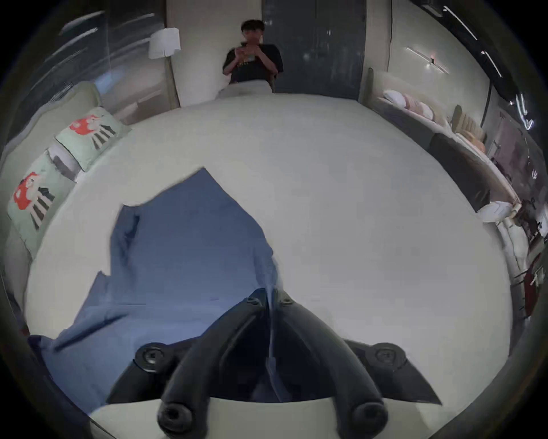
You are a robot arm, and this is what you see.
<question>depth check: the spot at (358,334) vs the spot at (355,218), which is farther</question>
<answer>spot at (355,218)</answer>
<question>depth check: the spot at (392,240) vs the spot at (299,280), which is farther</question>
<answer>spot at (392,240)</answer>
<question>depth check: the spot at (319,297) vs the spot at (230,198), which is farther</question>
<answer>spot at (230,198)</answer>
<question>At what distance from the camera does the spot at (352,279) appear in centimetres? Round it.</question>
<answer>14</answer>
<question>need distance the spot at (352,279) to the spot at (230,198)
Give it in centimetres. Round it.</question>
<answer>17</answer>
<question>Checking: how far is the spot at (392,240) from the spot at (358,334) in centimetres? Round it.</question>
<answer>12</answer>
